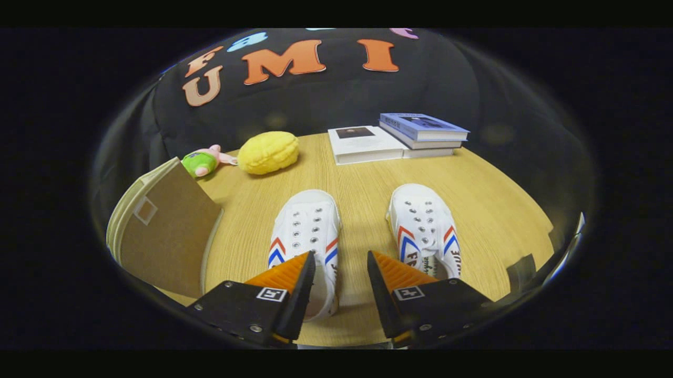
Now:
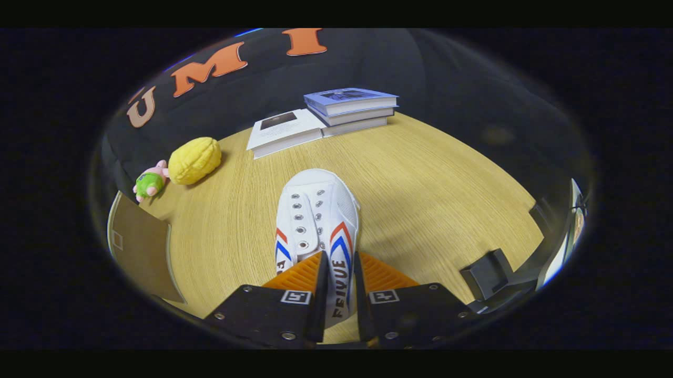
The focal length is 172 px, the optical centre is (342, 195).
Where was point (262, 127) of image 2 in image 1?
[339, 136]
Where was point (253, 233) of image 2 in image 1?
[351, 230]
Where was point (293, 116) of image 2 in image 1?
[369, 132]
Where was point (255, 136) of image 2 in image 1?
[338, 144]
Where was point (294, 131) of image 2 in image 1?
[380, 147]
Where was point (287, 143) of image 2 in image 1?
[371, 156]
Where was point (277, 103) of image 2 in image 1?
[346, 115]
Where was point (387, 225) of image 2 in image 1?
[465, 236]
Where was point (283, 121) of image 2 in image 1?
[360, 134]
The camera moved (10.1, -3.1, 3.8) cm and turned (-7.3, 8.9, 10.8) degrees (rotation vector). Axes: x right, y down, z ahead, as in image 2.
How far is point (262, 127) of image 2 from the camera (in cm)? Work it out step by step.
Match in image 1: (339, 136)
Lens distortion: too large to triangulate
Depth by eye ~ 40.3 cm
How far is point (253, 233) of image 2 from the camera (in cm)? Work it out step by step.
Match in image 1: (351, 230)
Lens distortion: too large to triangulate
Depth by eye ~ 20.2 cm
